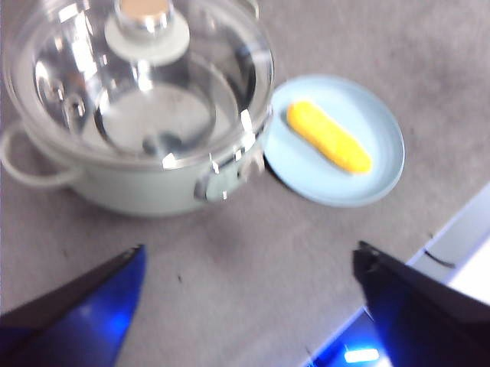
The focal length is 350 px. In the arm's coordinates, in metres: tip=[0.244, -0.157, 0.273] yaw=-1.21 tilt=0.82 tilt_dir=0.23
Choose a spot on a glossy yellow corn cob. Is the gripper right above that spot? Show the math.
Glossy yellow corn cob: at (320, 130)
Going straight down, the gripper lands at: (217, 319)
Offset right in the image: about 0.125 m
Offset up in the image: about 0.231 m
Image right, in the arm's axes = (cos(yaw), sin(yaw)) = (cos(-1.21), sin(-1.21)) = (0.353, -0.936)
Image up, in the arm's axes = (-sin(yaw), cos(yaw)) = (0.936, 0.353)
Move = offset right * image right + offset up * image up = 0.125 * (0.353, -0.936) + 0.231 * (0.936, 0.353) = (0.260, -0.035) m
Target = tip + move = (0.244, -0.157) + (0.260, -0.035) = (0.504, -0.192) m
Length of the move = sqrt(0.260^2 + (-0.035)^2) = 0.262 m
Lined up (within 0.02 m)? 0.262 >= 0.02, so no
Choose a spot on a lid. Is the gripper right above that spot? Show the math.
Lid: at (138, 83)
Going straight down, the gripper lands at: (217, 319)
Offset right in the image: about -0.107 m
Offset up in the image: about 0.264 m
Image right, in the arm's axes = (cos(yaw), sin(yaw)) = (cos(-1.21), sin(-1.21)) = (0.353, -0.936)
Image up, in the arm's axes = (-sin(yaw), cos(yaw)) = (0.936, 0.353)
Move = offset right * image right + offset up * image up = -0.107 * (0.353, -0.936) + 0.264 * (0.936, 0.353) = (0.209, 0.193) m
Target = tip + move = (0.244, -0.157) + (0.209, 0.193) = (0.453, 0.036) m
Length of the move = sqrt(0.209^2 + 0.193^2) = 0.284 m
Lined up (within 0.02 m)? 0.284 >= 0.02, so no
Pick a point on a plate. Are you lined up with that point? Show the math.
Plate: at (302, 167)
Going straight down, the gripper lands at: (217, 319)
Offset right in the image: about 0.104 m
Offset up in the image: about 0.185 m
Image right, in the arm's axes = (cos(yaw), sin(yaw)) = (cos(-1.21), sin(-1.21)) = (0.353, -0.936)
Image up, in the arm's axes = (-sin(yaw), cos(yaw)) = (0.936, 0.353)
Move = offset right * image right + offset up * image up = 0.104 * (0.353, -0.936) + 0.185 * (0.936, 0.353) = (0.210, -0.032) m
Target = tip + move = (0.244, -0.157) + (0.210, -0.032) = (0.454, -0.189) m
Length of the move = sqrt(0.210^2 + (-0.032)^2) = 0.212 m
Lined up (within 0.02 m)? 0.212 >= 0.02, so no
